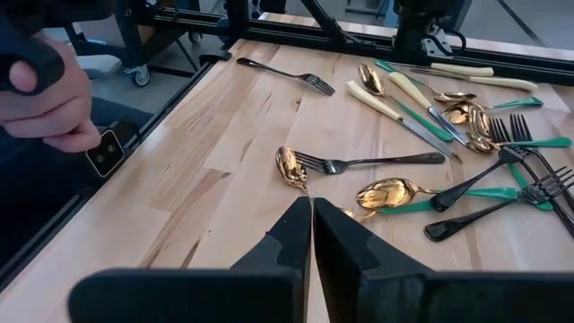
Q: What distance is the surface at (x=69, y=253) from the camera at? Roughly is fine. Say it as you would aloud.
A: twenty-eight centimetres
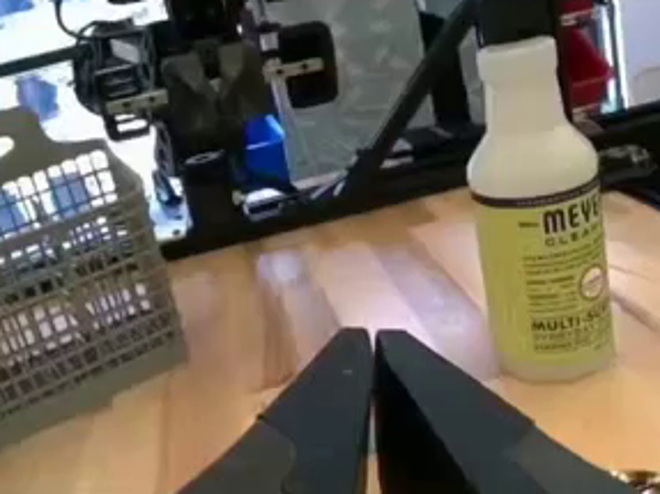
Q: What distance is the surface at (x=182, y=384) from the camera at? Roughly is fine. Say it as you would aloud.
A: forty-nine centimetres
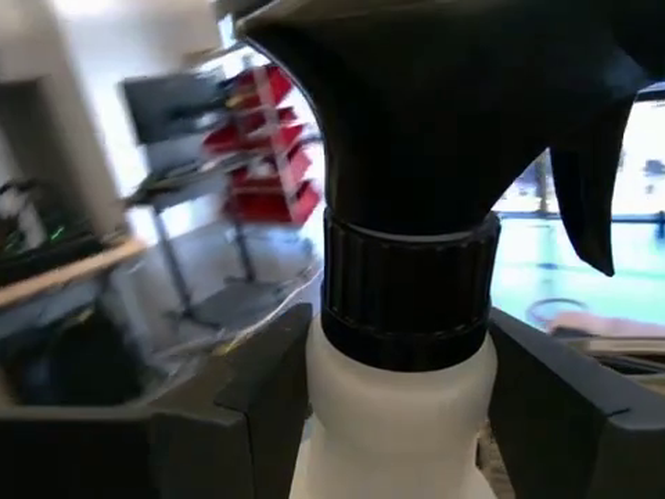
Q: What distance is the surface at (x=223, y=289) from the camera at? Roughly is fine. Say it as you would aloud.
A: three hundred sixteen centimetres
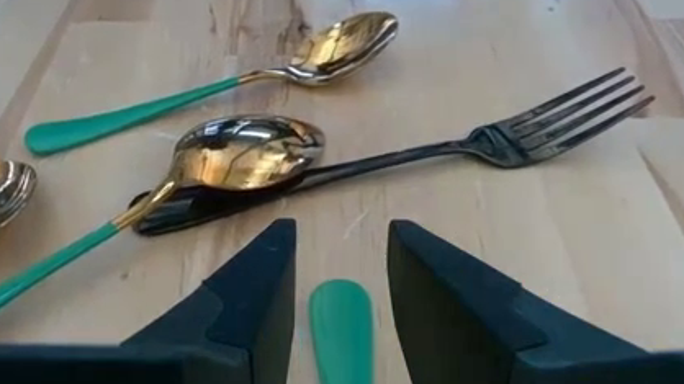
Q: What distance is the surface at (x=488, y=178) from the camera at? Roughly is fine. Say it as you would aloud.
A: twenty-two centimetres
